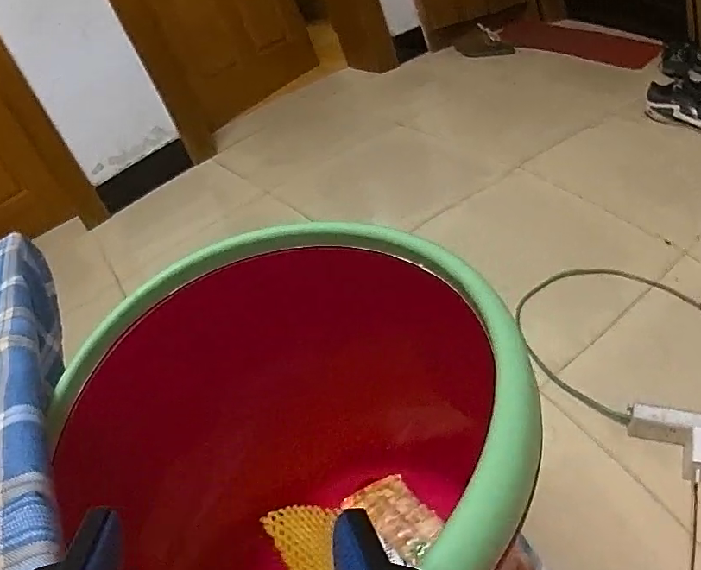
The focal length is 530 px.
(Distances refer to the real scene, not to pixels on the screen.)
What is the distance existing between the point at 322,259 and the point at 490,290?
11.0cm

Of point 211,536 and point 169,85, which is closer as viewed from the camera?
point 211,536

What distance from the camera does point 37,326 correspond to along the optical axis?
29.1cm

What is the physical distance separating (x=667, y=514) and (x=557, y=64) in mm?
1753

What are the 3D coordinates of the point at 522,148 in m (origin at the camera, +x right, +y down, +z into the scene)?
(0.484, -0.384, 1.398)

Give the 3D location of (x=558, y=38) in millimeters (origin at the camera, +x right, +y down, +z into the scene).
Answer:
(975, -1125, 2103)

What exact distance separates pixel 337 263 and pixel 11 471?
0.621 ft

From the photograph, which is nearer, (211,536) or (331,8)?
(211,536)

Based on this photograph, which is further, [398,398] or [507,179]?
[507,179]

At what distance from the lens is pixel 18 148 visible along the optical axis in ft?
5.400

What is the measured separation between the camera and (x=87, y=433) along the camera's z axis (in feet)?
0.859

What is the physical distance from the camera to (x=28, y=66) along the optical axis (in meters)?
1.386

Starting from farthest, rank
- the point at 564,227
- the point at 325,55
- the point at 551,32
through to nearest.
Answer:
the point at 325,55, the point at 551,32, the point at 564,227

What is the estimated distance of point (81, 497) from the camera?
241 millimetres

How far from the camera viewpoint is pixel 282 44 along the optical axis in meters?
2.268

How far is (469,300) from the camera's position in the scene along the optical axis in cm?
21.2

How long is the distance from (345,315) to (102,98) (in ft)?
5.391

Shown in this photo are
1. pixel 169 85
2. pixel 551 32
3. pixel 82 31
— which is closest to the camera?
pixel 82 31

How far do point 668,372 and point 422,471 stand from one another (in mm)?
614

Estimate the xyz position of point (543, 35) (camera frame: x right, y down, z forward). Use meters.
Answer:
(0.925, -1.153, 2.152)

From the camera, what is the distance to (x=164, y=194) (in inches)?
69.32

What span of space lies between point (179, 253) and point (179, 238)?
82 mm

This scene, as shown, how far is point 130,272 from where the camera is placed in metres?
1.409
